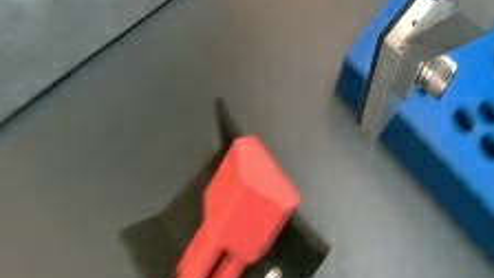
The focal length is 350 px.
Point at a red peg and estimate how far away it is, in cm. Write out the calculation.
Position in the image: (250, 197)
Edge pixels: (203, 219), (260, 257)
Apparent size = √((260 − 203)² + (257 − 219)²) = 69 px
True size ≈ 4.4 cm
Distance = focal length × true size / apparent size = 350 × 4.4 / 69 = 22.3 cm
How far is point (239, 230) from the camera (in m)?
0.225
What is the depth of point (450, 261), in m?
0.305
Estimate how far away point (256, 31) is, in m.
0.389
